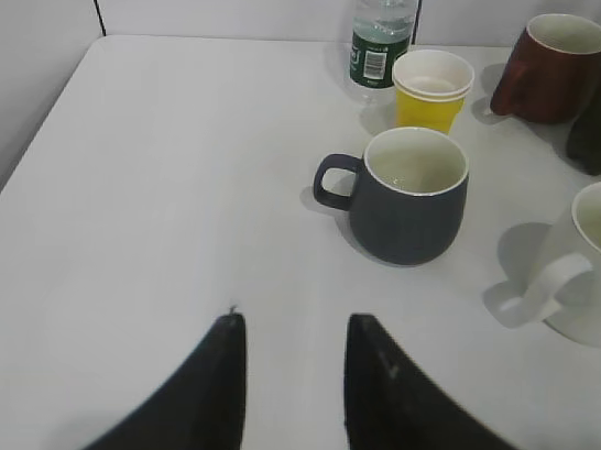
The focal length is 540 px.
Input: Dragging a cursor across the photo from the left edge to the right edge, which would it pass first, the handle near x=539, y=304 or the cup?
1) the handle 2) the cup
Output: 2)
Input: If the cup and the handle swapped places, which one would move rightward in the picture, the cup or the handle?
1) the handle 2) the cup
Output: 2)
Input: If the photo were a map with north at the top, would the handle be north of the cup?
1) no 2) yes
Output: 1)
